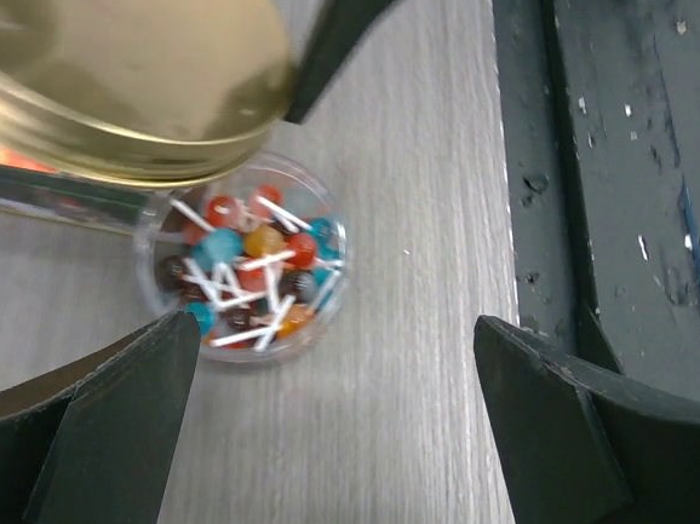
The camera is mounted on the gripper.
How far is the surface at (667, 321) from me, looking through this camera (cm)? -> Roughly 24.6 centimeters.
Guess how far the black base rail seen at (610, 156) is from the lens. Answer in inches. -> Close to 10.9 inches.
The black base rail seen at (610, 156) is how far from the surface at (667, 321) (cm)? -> 9.8 centimeters or so.
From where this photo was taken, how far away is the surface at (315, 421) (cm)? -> Estimated at 21.9 centimeters.
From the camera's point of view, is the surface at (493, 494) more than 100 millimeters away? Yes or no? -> Yes
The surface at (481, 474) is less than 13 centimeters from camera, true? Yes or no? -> No
